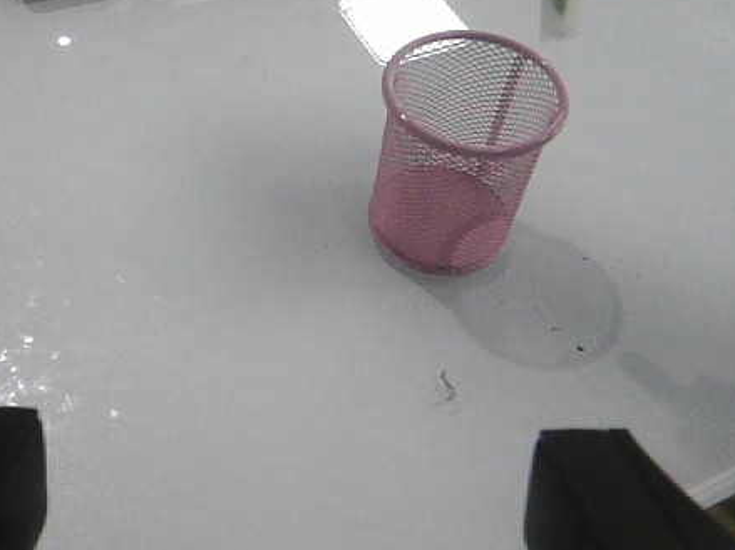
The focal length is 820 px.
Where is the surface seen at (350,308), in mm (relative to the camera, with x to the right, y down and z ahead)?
(-9, 18, 437)

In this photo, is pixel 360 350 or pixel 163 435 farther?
pixel 360 350

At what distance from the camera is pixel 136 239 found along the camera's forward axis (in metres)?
0.45

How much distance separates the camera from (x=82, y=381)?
0.39 meters

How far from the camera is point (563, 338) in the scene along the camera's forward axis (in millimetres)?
441

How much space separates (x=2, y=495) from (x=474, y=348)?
1.167 feet

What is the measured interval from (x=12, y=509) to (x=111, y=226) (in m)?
0.38

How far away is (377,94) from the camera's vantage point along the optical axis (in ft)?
1.78

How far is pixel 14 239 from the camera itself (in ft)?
1.44

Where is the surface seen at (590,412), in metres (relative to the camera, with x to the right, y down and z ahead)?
(0.109, 0.068, 0.416)

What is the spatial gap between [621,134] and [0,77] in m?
0.40

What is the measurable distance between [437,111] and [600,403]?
17.4cm

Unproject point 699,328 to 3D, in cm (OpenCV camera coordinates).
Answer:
(17.5, 2.9, 45.5)

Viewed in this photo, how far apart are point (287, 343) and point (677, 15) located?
1.328 ft

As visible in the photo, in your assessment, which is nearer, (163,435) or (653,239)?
(163,435)

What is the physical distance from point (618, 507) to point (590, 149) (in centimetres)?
46.5

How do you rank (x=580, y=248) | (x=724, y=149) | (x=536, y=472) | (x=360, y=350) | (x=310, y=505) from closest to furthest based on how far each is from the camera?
(x=536, y=472)
(x=310, y=505)
(x=360, y=350)
(x=580, y=248)
(x=724, y=149)

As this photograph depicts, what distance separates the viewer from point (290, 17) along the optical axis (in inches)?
22.92

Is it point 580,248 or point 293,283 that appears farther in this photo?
point 580,248

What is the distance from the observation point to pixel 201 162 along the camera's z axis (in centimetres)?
48.9

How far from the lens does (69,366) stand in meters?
0.40

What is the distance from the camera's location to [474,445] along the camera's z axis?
39.7cm

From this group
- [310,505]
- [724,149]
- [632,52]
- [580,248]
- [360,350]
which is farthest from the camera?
[632,52]
